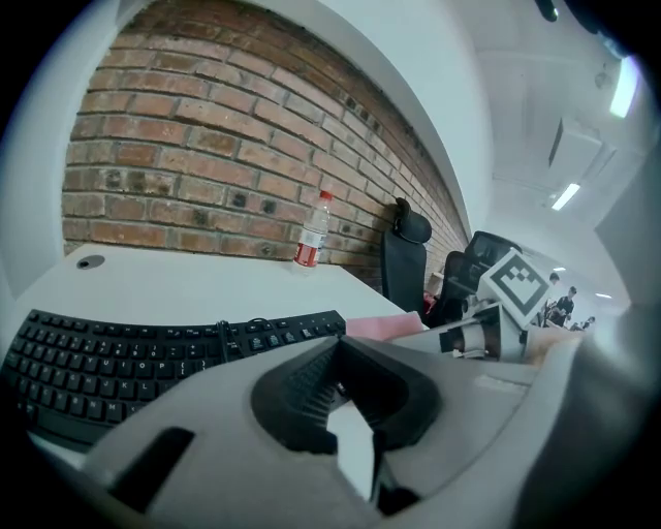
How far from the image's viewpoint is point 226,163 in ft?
0.940

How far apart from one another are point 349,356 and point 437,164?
1067mm

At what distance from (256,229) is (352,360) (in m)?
0.407

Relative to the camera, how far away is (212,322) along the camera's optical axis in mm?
177

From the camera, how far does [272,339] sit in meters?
0.160

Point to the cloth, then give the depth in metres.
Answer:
(384, 327), 0.177 metres

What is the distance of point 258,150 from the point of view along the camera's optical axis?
0.315m

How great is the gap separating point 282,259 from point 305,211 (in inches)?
6.55

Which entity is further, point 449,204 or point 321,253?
point 449,204

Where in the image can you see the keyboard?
(134,356)

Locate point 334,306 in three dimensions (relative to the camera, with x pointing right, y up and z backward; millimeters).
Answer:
(0, -94, -333)

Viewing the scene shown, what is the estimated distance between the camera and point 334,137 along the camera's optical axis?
40.8cm

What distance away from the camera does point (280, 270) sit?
412 mm

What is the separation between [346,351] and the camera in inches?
3.78

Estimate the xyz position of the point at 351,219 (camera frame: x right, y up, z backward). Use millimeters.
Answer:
(67, 167, -581)

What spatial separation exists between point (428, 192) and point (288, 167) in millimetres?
889

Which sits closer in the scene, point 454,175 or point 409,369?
point 409,369

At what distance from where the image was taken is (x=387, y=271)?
20.56 inches

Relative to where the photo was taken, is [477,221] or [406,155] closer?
[406,155]
